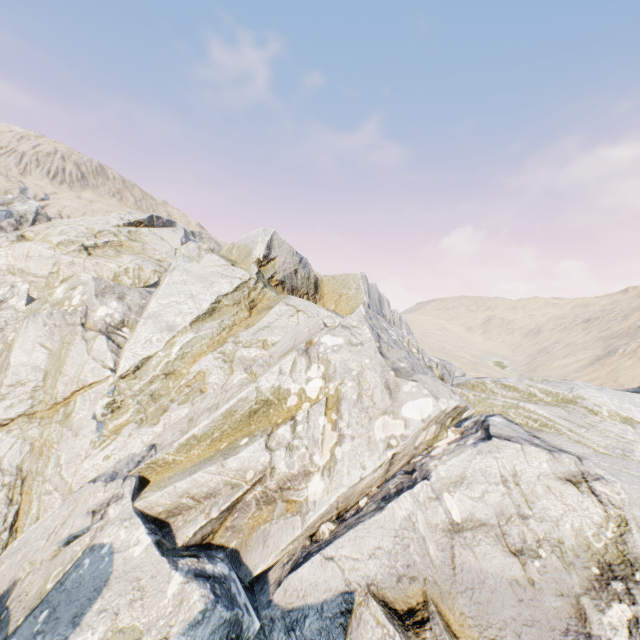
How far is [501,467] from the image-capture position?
5.95m

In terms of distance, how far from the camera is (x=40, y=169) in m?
68.6

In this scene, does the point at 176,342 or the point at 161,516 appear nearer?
the point at 161,516

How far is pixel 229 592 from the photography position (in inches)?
204

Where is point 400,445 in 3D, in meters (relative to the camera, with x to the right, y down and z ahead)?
(1.68, 2.62, 6.67)

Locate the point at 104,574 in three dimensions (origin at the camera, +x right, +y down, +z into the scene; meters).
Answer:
(-3.98, 4.70, 5.91)

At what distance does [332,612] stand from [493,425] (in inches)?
182

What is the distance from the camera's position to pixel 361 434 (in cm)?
702

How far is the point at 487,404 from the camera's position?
14133 mm

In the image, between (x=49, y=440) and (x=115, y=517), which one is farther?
(x=49, y=440)

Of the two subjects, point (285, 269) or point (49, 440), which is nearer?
point (49, 440)

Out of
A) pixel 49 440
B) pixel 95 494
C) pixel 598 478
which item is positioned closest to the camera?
pixel 598 478

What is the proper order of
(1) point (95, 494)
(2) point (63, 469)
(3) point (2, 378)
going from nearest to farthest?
1. (1) point (95, 494)
2. (2) point (63, 469)
3. (3) point (2, 378)

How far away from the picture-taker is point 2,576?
7875 millimetres

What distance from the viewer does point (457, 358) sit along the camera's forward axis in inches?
2594

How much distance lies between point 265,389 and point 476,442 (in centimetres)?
503

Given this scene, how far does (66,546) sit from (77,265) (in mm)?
16848

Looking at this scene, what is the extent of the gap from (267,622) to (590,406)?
12409 mm

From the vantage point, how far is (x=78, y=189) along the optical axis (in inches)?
2837

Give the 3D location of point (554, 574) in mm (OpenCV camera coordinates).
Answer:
(3518, 3818, 4801)

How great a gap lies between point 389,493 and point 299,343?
555cm

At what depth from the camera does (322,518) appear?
6508 mm

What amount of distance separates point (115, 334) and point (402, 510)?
47.8 ft
